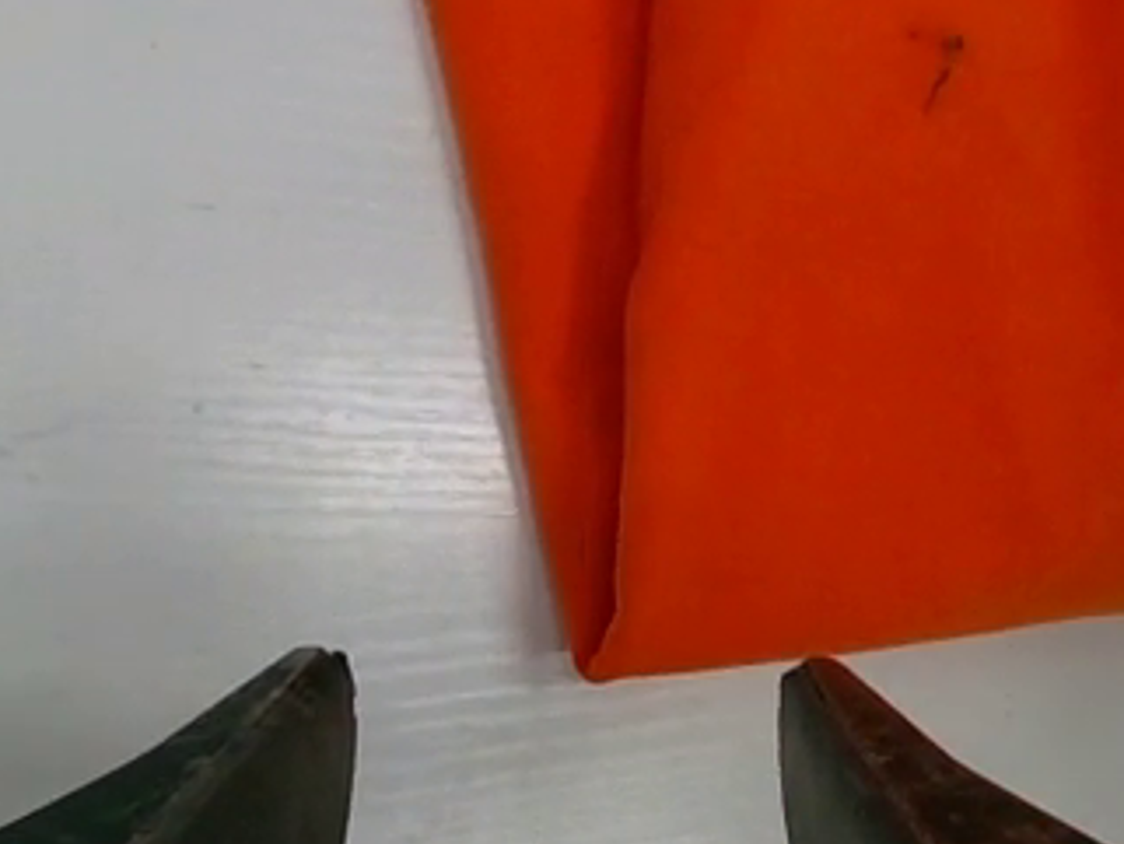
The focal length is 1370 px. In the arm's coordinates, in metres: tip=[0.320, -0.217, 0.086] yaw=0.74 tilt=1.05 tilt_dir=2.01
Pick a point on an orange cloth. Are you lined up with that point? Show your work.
Orange cloth: pixel (873, 1)
Where the gripper would land if lowered vertically: (372, 673)
Offset right in the picture ≈ 0.088 m
Offset up in the picture ≈ 0.121 m
Picture right, in the arm's axes = (cos(yaw), sin(yaw)) = (cos(0.74), sin(0.74)) = (0.738, 0.674)
Picture up, in the arm's axes = (-sin(yaw), cos(yaw)) = (-0.674, 0.738)
Move = offset right × picture right + offset up × picture up = 0.088 × (0.738, 0.674) + 0.121 × (-0.674, 0.738) = (-0.017, 0.149) m
Target = tip + move = (0.320, -0.217) + (-0.017, 0.149) = (0.303, -0.068) m
Length of the move = √((-0.017)² + 0.149²) = 0.150 m
Lined up (within 0.02 m)? 0.150 ≥ 0.02, so no
